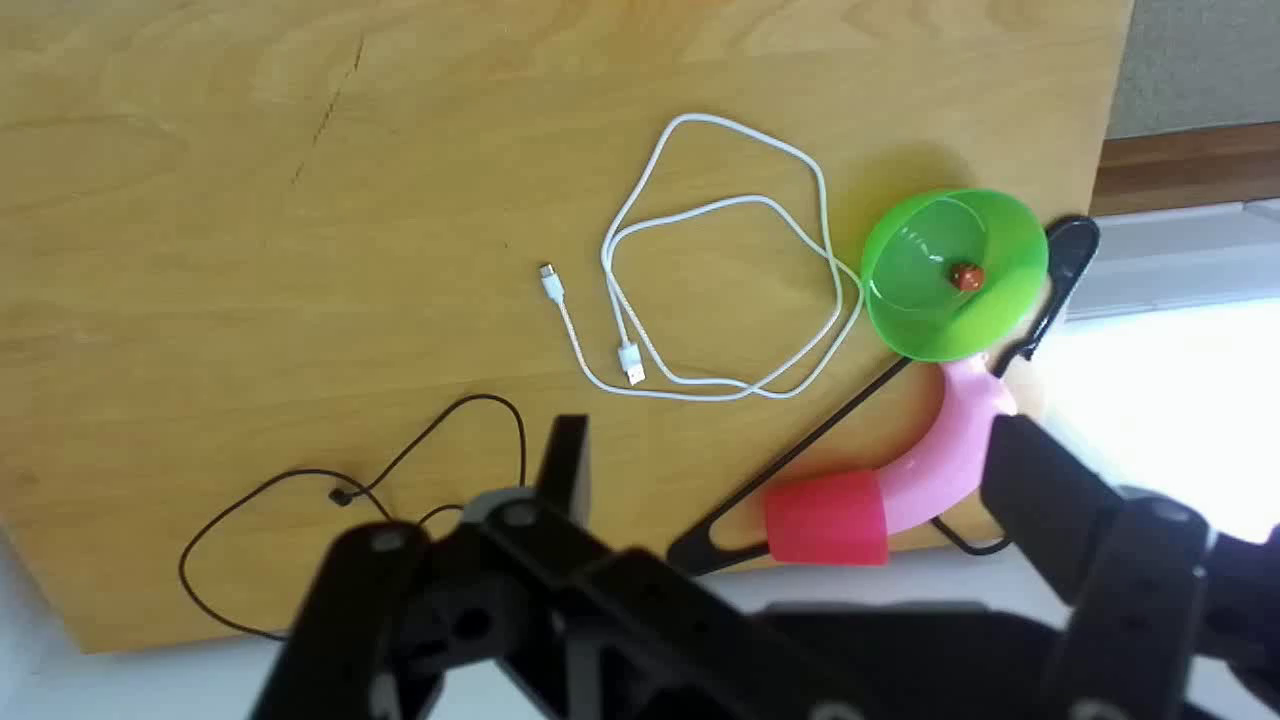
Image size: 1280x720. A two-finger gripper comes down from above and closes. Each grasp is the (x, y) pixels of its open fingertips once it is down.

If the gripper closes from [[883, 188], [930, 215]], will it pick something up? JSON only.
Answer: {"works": true}

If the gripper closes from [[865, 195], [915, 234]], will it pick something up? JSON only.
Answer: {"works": true}

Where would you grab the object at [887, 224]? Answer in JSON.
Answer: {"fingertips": [[851, 211], [908, 242]]}

